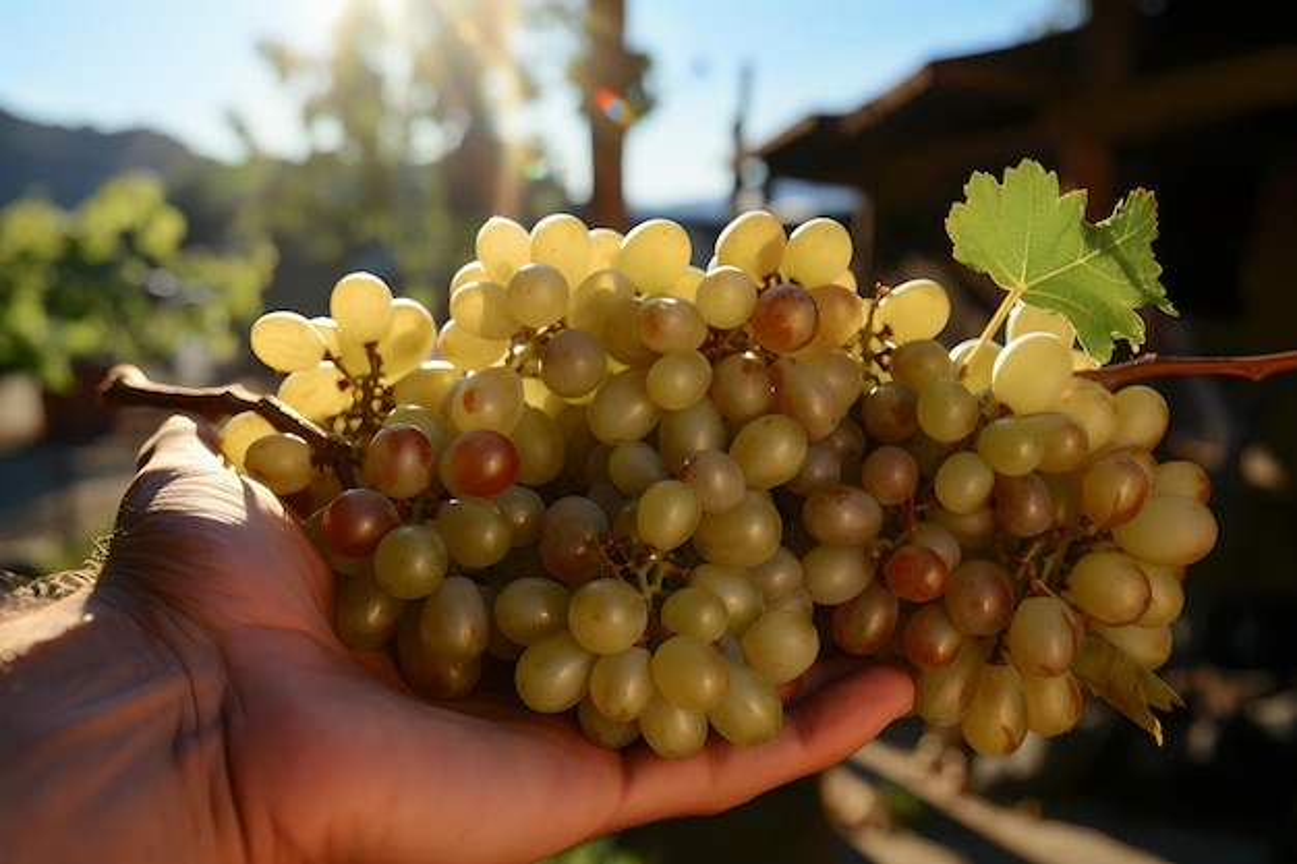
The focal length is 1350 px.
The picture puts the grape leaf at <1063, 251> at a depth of 29.3 cm.
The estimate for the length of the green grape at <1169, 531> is 2.2 cm.
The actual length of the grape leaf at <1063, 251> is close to 5.3 cm.
